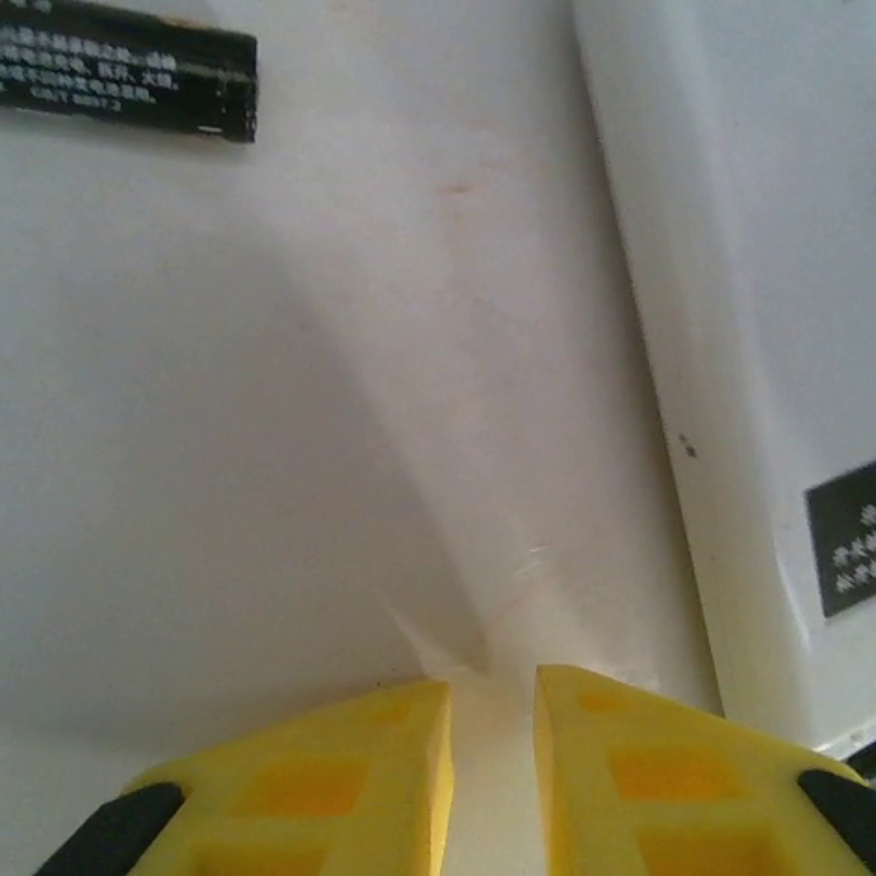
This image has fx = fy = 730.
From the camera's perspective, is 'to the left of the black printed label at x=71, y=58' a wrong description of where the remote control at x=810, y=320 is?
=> yes
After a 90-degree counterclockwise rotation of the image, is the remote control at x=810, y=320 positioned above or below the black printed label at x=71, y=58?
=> above
